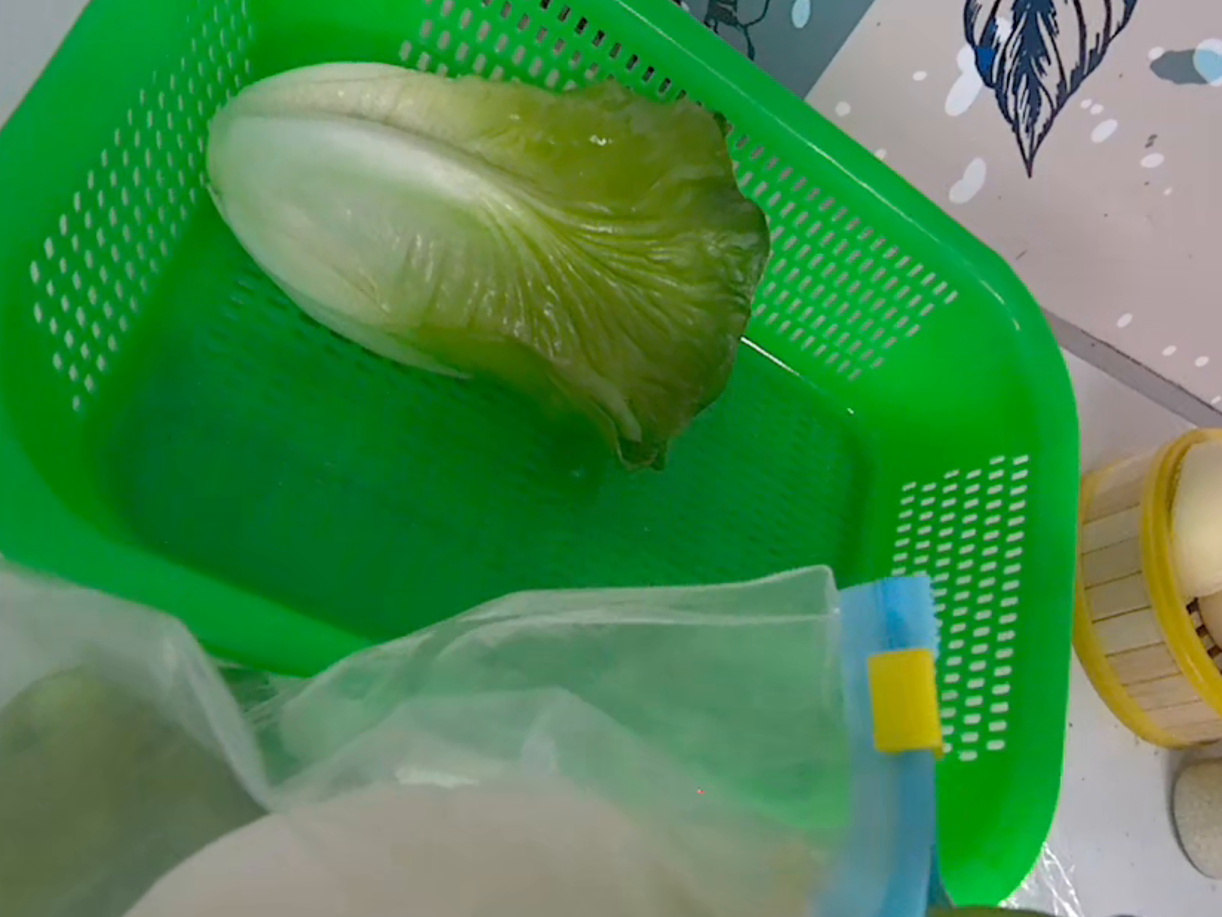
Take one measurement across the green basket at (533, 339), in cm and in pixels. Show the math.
Real span ≈ 38.1 cm
Edges: (21, 102), (1070, 588)
Span in the image = √((1070 - 21)² + (588 - 102)²) = 1156 px
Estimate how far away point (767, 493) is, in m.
0.464
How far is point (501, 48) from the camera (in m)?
0.383
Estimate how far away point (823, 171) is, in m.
0.407
